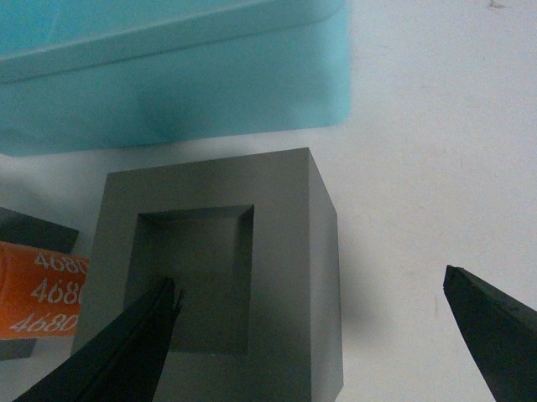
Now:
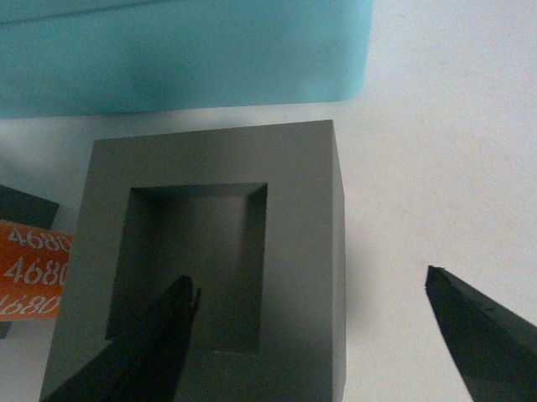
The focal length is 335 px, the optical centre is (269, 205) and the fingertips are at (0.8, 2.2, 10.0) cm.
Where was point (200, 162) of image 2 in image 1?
[197, 189]
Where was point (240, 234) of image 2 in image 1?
[233, 251]
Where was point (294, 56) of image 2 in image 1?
[283, 91]
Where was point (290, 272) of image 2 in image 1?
[274, 283]
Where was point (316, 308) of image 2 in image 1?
[297, 314]
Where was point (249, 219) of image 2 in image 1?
[241, 237]
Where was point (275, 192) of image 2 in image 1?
[261, 213]
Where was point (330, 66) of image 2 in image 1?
[317, 98]
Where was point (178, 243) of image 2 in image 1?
[179, 262]
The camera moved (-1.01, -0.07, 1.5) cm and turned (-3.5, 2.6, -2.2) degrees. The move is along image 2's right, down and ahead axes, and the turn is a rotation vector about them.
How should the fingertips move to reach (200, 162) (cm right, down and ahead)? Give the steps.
In image 1: (197, 189)
Lens distortion: small
Corrected for the turn = (197, 189) rotated by (3.5, -2.6, 2.2) degrees = (182, 165)
Parallax in x = 182 - 200 = -18 px
Pixels from centre = 182 - 269 = -87 px
Depth = (focal length · move right - pixels from centre · move ahead) / parallax = (335 · (-1.01) - (-87) · 1.5) / (-18) = (-338.35 - (-130.5)) / (-18) = -207.85 / (-18) = 11.5 cm
Right of the camera = (x - centre x) · depth / focal length = (200 - 269) · 11.5 / 335 = -2.4 cm
Down from the camera = (y - centre y) · depth / focal length = (162 - 205) · 11.5 / 335 = -1.5 cm
From the fingertips = (right, down, depth) - fingertips = (-2.4, -1.5, 11.5) - (0.8, 2.2, 10.0) = (-3.2, -3.7, 1.5) cm
Between the fingers? no
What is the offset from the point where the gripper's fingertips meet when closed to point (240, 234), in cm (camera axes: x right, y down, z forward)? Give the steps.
In image 1: (233, 251)
Lens distortion: small
Corrected for the turn = (233, 251) rotated by (3.5, -2.6, 2.2) degrees = (216, 229)
Parallax in x = 216 - 240 = -24 px
Pixels from centre = 216 - 269 = -53 px
Depth = (focal length · move right - pixels from centre · move ahead) / parallax = (335 · (-1.01) - (-53) · 1.5) / (-24) = (-338.35 - (-79.5)) / (-24) = -258.85 / (-24) = 10.8 cm
Right of the camera = (x - centre x) · depth / focal length = (240 - 269) · 10.8 / 335 = -0.9 cm
Down from the camera = (y - centre y) · depth / focal length = (234 - 205) · 10.8 / 335 = 0.9 cm
From the fingertips = (right, down, depth) - fingertips = (-0.9, 0.9, 10.8) - (0.8, 2.2, 10.0) = (-1.7, -1.3, 0.8) cm
Between the fingers? maybe
